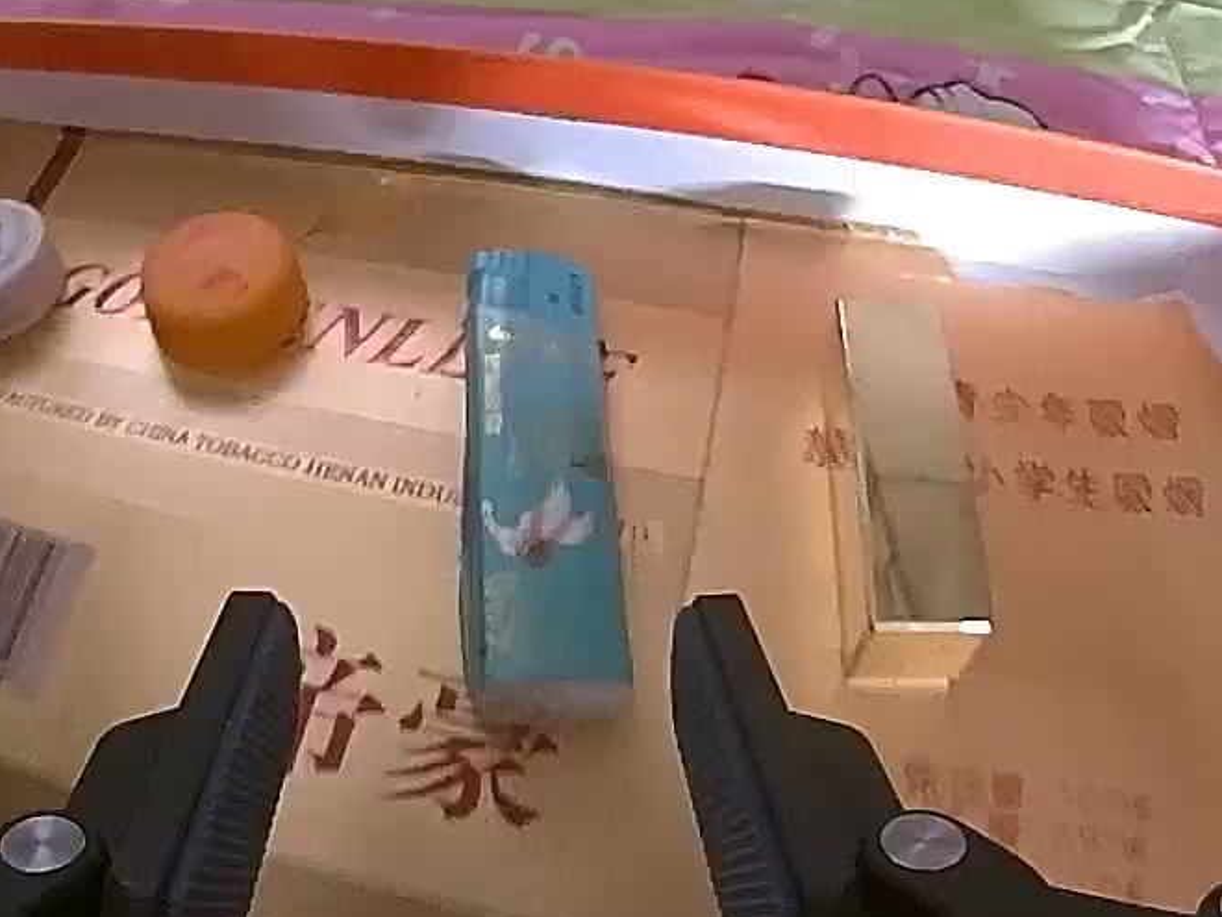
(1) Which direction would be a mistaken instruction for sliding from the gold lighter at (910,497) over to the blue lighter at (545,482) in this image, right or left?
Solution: right
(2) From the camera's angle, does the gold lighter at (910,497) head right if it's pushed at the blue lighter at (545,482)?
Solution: no
